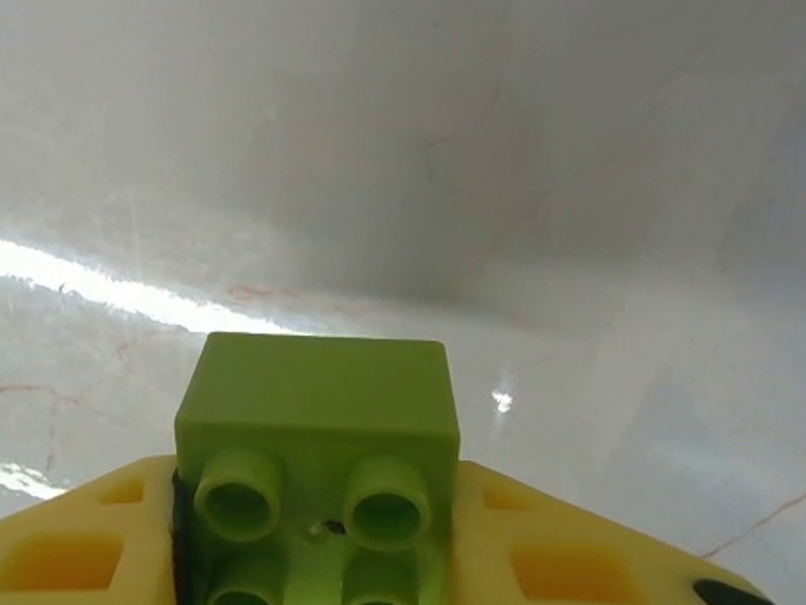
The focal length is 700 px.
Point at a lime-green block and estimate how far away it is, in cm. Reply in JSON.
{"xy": [318, 443], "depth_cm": 7.6}
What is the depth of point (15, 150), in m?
0.127
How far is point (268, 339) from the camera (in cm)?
9.0
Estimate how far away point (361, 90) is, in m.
0.114
